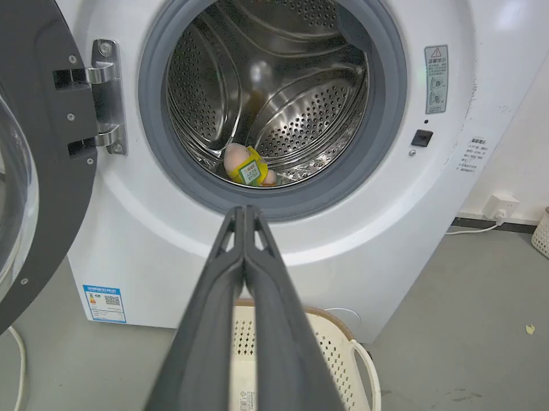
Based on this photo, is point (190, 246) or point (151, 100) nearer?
point (151, 100)

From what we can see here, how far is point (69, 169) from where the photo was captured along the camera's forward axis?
29.2 centimetres

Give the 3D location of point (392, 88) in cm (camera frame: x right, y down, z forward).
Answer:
(14.3, -14.4, 34.9)

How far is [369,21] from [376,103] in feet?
0.335

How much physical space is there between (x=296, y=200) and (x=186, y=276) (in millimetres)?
231

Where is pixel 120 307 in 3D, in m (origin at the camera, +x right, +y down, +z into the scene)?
(-0.296, 0.198, 0.519)

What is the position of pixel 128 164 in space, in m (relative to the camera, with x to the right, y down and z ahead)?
(-0.207, -0.059, 0.381)

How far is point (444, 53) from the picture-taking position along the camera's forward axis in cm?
33.3

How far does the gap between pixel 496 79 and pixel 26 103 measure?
0.498m

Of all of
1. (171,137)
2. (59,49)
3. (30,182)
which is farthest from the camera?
(171,137)

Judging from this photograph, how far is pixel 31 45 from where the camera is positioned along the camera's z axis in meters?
0.217

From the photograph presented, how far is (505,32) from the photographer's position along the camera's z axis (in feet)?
1.011

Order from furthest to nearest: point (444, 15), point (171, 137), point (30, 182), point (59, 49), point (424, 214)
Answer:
point (424, 214), point (171, 137), point (444, 15), point (59, 49), point (30, 182)

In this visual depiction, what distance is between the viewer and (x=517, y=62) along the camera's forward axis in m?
0.326

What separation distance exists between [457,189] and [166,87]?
0.422 m

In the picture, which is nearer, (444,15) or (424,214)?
(444,15)

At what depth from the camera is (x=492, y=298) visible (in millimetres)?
861

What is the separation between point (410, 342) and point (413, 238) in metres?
0.365

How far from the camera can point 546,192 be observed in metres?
1.120

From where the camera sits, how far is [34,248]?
0.284m

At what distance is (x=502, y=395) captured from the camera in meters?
0.617

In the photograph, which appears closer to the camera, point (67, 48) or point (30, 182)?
point (30, 182)

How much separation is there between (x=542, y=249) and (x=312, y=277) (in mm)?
1136
